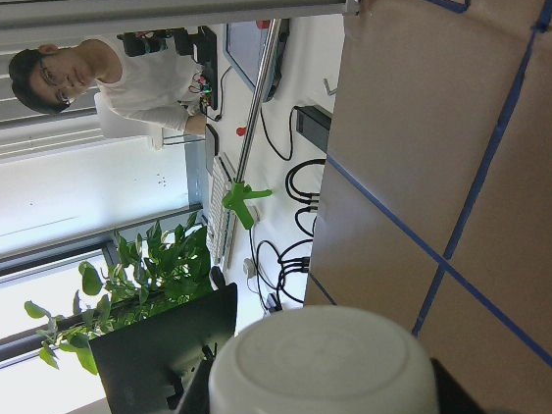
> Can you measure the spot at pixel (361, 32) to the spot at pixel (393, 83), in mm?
76 mm
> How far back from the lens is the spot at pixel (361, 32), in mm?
527 mm
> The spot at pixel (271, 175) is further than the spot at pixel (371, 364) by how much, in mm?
901 mm
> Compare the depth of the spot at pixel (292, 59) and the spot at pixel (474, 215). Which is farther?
the spot at pixel (292, 59)
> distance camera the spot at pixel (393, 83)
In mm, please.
502 mm
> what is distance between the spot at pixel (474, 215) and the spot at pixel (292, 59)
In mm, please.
481 mm
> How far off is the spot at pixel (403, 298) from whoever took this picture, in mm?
582 mm
